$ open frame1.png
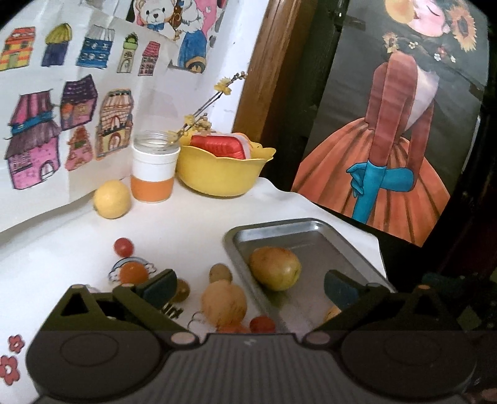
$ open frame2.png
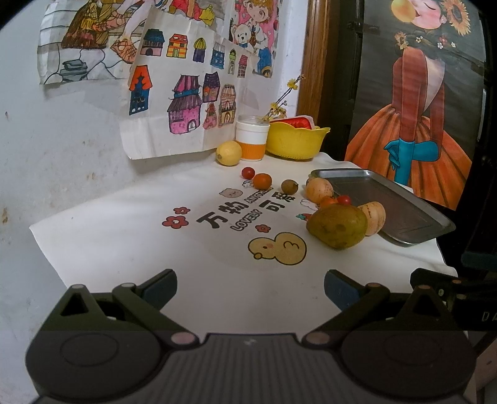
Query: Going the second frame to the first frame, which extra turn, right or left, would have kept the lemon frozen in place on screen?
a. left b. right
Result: a.
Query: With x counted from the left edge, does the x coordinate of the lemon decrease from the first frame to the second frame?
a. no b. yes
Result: a.
